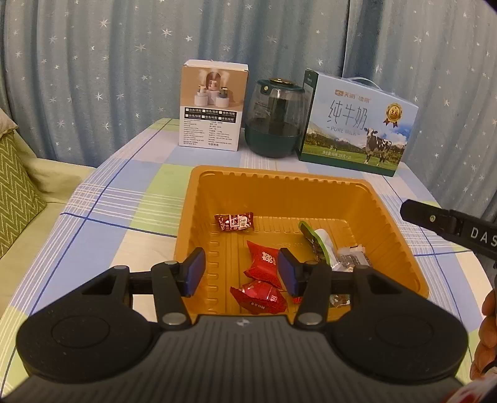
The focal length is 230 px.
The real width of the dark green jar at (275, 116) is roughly 4.8 in.
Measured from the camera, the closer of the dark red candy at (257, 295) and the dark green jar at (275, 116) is the dark red candy.
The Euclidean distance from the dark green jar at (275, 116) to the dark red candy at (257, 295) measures 14.6 in.
